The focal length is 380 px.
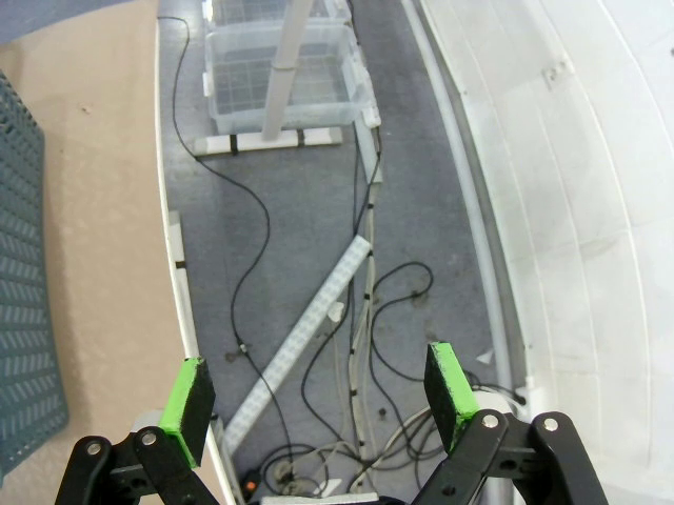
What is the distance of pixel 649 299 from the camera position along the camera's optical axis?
2.445 ft

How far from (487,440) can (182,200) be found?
1231 millimetres

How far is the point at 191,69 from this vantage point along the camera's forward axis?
1.23 metres

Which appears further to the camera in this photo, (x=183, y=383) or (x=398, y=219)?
(x=398, y=219)

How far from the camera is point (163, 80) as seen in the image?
3.942 feet

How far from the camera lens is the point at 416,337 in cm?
126.4

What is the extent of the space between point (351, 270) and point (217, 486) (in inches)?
39.17

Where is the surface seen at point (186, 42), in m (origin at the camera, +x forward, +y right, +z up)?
(1.242, -0.582, 0.854)

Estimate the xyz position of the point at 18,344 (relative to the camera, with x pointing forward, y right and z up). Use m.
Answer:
(0.192, -0.217, -0.056)

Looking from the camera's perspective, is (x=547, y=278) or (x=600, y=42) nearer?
(x=600, y=42)

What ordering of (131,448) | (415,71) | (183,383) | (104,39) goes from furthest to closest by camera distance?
(415,71) → (104,39) → (183,383) → (131,448)

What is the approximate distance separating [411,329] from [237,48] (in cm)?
118.8

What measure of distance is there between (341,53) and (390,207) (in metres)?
0.62

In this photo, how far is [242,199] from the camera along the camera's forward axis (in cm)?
120.8

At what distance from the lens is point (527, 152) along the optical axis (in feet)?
3.65

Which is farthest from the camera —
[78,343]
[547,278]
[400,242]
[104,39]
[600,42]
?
[400,242]

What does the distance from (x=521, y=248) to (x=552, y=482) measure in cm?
130.0

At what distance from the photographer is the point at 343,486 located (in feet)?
3.66

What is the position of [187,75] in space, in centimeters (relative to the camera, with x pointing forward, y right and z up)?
(122.5, -54.8, 68.9)

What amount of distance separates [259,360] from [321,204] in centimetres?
54.3

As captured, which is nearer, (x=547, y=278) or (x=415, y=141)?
(x=547, y=278)

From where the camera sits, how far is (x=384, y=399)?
3.946 feet

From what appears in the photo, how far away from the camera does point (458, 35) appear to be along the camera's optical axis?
1.29 metres
